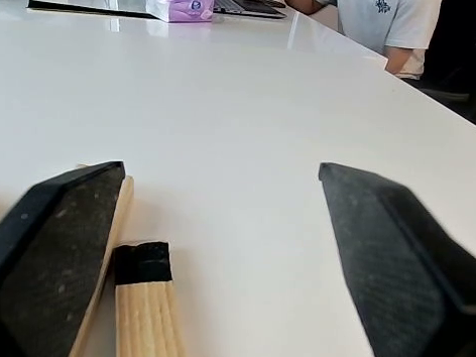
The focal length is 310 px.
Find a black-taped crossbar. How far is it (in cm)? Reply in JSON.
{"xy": [145, 322], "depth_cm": 11.3}
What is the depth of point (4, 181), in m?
0.184
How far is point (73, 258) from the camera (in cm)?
7.1
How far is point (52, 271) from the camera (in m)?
0.064
